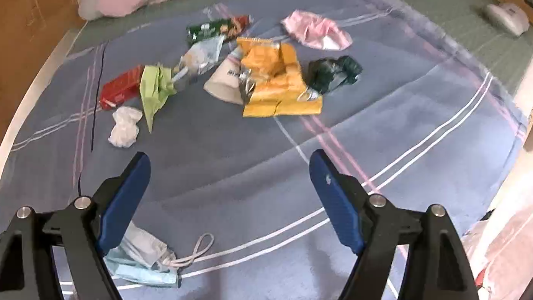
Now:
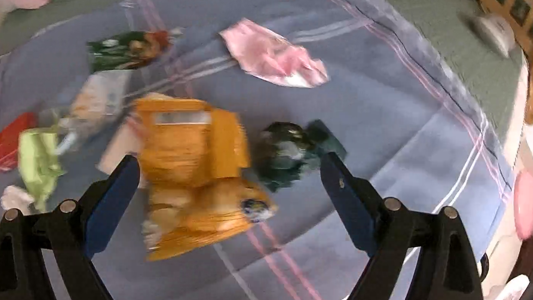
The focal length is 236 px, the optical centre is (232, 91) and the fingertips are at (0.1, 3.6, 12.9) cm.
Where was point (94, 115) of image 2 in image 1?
[196, 66]
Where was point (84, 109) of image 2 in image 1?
[189, 63]
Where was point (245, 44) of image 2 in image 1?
[296, 24]
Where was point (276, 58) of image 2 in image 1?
[316, 27]
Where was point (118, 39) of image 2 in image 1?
[209, 24]
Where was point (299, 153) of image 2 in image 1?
[332, 65]
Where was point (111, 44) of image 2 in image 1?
[204, 28]
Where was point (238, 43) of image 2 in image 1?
[292, 25]
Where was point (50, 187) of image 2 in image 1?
[163, 102]
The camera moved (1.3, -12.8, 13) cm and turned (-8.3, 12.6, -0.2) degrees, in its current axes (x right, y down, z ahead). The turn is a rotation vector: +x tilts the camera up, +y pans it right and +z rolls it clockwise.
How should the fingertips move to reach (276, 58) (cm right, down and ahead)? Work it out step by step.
Match in image 1: (316, 27)
Lens distortion: too large to triangulate
Estimated depth ≈ 24.5 cm
Right of the camera = (x − centre x) × depth / focal length = (276 − 232) × 24.5 / 236 = 4.6 cm
Down from the camera = (y − centre y) × depth / focal length = (58 − 91) × 24.5 / 236 = -3.4 cm
Offset = (right, down, depth) − fingertips = (4.6, -3.4, 24.5) − (0.1, 3.6, 12.9) = (4.5, -7.0, 11.6) cm
Would the fingertips close on that exact spot? no
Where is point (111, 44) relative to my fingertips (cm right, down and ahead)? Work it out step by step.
Match in image 1: (204, 28)
Lens distortion: large, but it mostly cancels out here
Corrected for the turn = (204, 28) rotated by (8.3, -12.6, 0.2) degrees = (146, -15)
Shift in y = -15 − 44 = -59 px
Pixels from centre = -15 − 91 = -106 px
Depth = (focal length × move down − pixels from centre × move ahead) / shift = (236 × (-12.8) − (-106) × 13) / (-59) = (-3020.8 − (-1378)) / (-59) = -1642.8 / (-59) = 27.8 cm
Right of the camera ≈ -16.0 cm
Down from the camera ≈ -6.2 cm
Offset = (right, down, depth) − fingertips = (-16.0, -6.2, 27.8) − (0.1, 3.6, 12.9) = (-16.1, -9.8, 14.9) cm
Would the fingertips close on that exact spot? no
